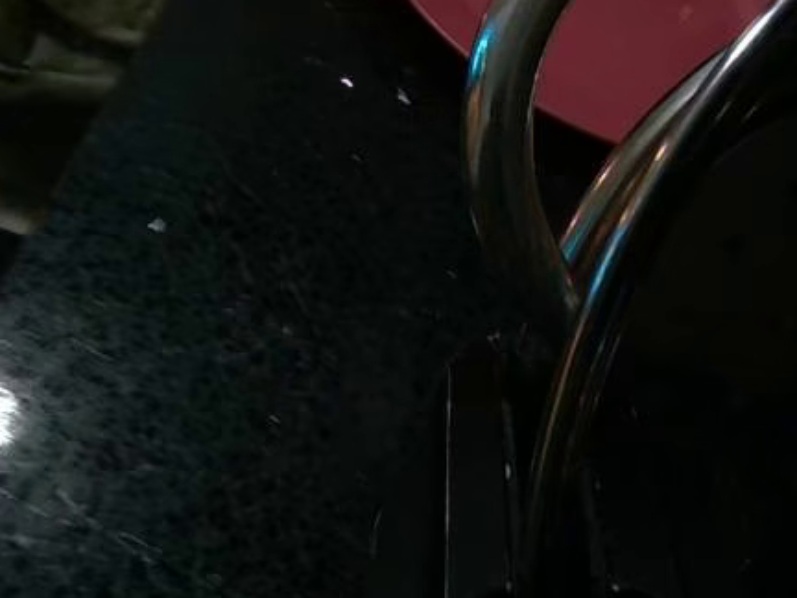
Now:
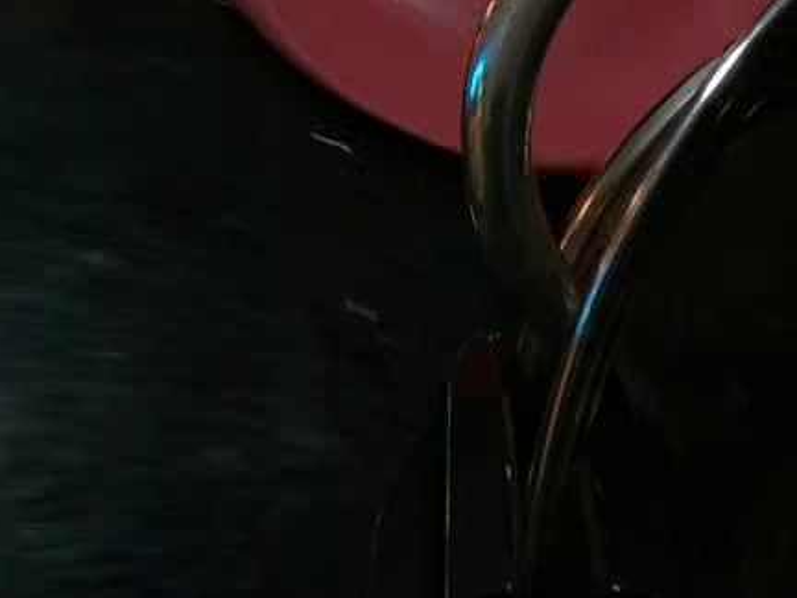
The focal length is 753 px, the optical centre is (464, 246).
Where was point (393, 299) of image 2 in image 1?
hidden
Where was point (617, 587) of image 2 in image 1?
on the gripper
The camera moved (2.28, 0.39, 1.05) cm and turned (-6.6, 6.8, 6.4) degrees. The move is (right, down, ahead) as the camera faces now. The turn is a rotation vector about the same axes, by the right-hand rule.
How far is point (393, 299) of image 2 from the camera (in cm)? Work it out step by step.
Same point in image 1: hidden, so can't triangulate
Estimated depth ~ 20.1 cm
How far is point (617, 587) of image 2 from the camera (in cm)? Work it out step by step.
Same point in image 1: it moves with the camera, so can't triangulate
Estimated depth ~ 6.5 cm
